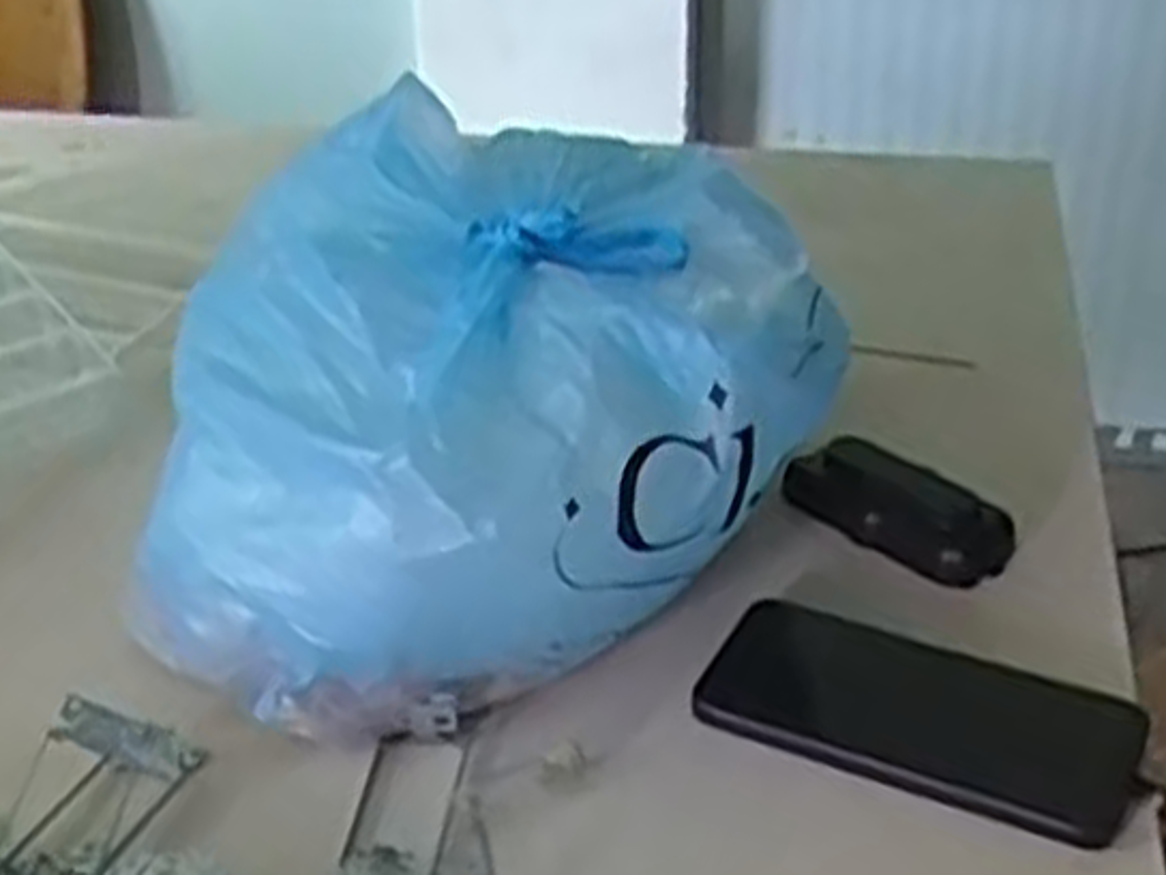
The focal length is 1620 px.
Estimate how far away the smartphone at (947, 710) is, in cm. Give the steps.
Edges: (715, 654), (1136, 783)
Real size parallel to the image plane ≈ 17.4 cm
Apparent size = √((1136 − 715)² + (783 − 654)²) = 440 px
Depth = focal length × real size / apparent size = 1620 × 17.4 / 440 = 64.1 cm
